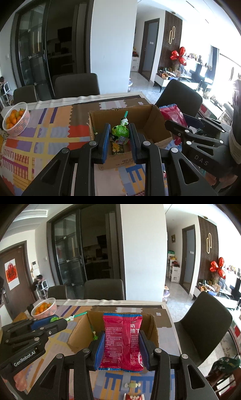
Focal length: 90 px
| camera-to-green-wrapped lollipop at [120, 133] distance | 103 mm. |
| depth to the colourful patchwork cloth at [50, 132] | 333 mm. |
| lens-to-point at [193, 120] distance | 130 mm. |
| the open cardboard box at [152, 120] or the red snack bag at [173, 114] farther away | The open cardboard box. |
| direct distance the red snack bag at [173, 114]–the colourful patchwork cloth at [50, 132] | 483 mm. |
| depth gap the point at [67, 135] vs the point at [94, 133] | 65 mm. |
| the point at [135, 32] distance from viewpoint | 3071 mm. |
